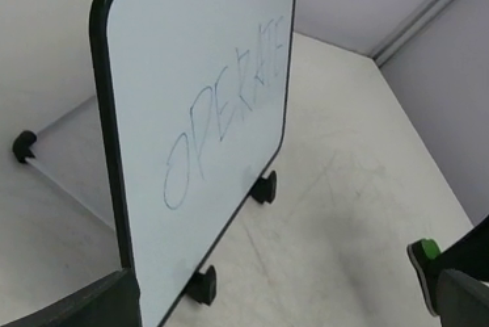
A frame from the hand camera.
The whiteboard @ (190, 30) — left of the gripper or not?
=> yep
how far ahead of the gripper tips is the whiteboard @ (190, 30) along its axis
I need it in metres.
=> roughly 0.174 m
